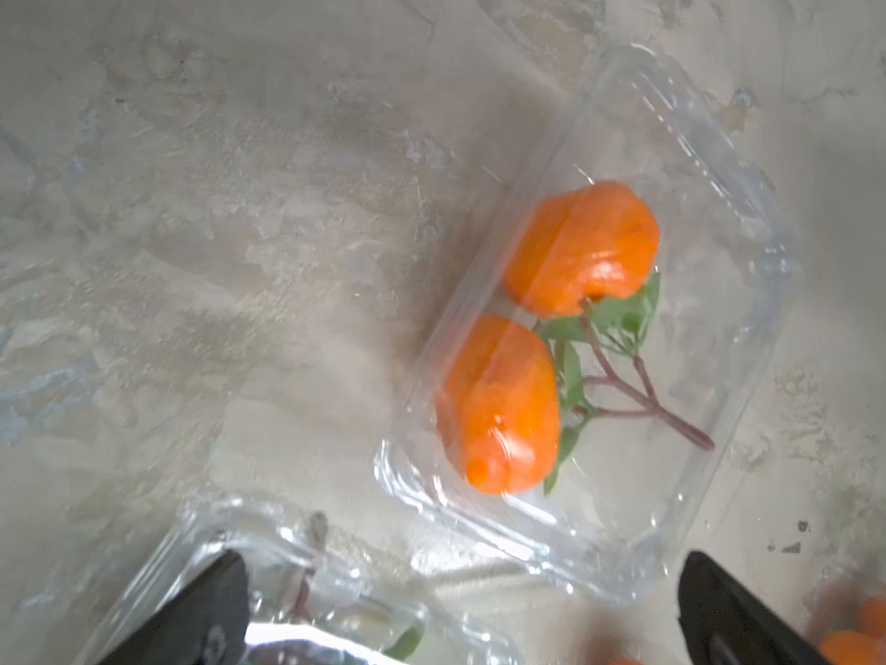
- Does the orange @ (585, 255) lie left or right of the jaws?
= right
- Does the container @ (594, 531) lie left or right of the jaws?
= right
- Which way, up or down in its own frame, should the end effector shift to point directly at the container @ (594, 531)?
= down
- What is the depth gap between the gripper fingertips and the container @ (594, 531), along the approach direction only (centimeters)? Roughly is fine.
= 11
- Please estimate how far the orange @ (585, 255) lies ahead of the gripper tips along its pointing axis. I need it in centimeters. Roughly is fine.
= 9
